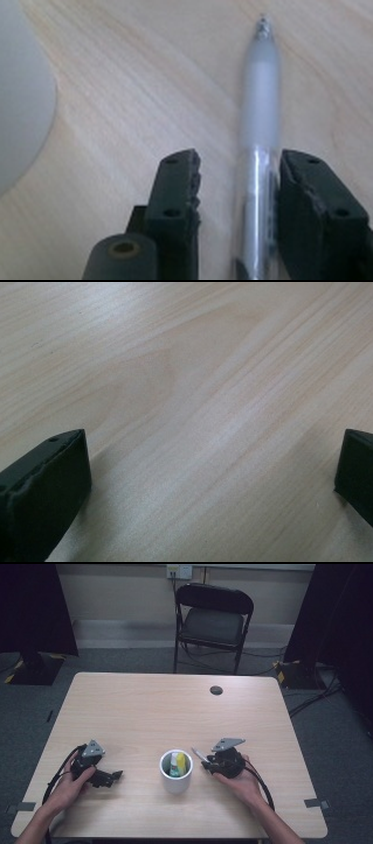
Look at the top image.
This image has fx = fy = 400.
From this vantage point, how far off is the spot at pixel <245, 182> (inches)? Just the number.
3.8

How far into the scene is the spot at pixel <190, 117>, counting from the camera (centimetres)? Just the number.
12.9

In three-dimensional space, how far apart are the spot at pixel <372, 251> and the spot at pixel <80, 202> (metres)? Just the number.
0.080

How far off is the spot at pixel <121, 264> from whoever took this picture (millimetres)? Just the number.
64

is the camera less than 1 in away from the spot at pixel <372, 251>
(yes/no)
No

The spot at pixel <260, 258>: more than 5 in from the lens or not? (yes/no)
No

